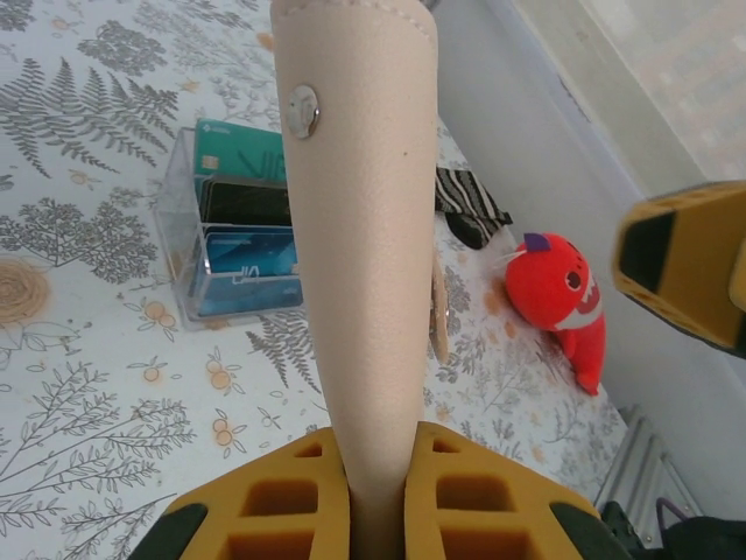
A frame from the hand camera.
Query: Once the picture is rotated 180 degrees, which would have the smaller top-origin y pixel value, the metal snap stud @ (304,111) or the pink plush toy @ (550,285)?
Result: the pink plush toy
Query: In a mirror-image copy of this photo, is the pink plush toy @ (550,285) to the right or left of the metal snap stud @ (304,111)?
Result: left
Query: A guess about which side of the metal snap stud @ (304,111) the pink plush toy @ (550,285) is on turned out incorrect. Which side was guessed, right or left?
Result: left
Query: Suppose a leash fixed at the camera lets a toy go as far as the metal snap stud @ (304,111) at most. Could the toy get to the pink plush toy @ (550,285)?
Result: no
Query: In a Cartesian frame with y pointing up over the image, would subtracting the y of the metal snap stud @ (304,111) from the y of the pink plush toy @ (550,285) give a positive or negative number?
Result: negative
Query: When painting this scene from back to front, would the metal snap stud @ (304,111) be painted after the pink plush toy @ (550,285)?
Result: yes
